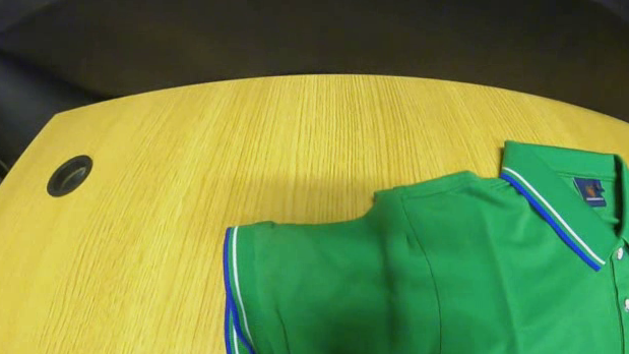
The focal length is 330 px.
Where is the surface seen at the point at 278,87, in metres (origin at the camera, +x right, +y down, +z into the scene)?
(-0.031, -0.096, 0.294)

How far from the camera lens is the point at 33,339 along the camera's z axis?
12.8 centimetres

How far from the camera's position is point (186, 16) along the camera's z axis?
0.799ft

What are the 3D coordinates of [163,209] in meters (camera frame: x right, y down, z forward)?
(-0.101, 0.021, 0.199)

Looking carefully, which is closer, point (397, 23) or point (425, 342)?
point (425, 342)

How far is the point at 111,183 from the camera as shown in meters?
0.223

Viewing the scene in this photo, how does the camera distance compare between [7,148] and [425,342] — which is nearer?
[425,342]

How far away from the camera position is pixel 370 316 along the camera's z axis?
14.1 cm

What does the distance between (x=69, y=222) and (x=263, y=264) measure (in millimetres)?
169

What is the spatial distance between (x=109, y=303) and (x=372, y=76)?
0.305 metres

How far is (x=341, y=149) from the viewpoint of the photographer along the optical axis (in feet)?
0.747

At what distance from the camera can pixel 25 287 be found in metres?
0.157

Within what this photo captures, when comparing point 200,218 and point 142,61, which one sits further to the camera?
point 142,61

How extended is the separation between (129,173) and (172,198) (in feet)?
0.193

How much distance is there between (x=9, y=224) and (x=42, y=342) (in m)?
0.154

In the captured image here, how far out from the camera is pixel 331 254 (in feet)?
0.547

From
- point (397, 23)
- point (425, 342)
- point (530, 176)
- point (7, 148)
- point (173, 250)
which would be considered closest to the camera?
point (425, 342)

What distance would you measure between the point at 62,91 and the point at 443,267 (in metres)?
0.446

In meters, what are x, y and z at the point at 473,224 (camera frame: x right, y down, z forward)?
(0.096, 0.027, 0.177)

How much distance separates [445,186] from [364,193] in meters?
0.055

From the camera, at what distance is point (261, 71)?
0.985 ft

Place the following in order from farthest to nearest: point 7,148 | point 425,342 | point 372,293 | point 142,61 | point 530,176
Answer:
point 7,148 → point 142,61 → point 530,176 → point 372,293 → point 425,342

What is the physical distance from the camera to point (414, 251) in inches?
6.46
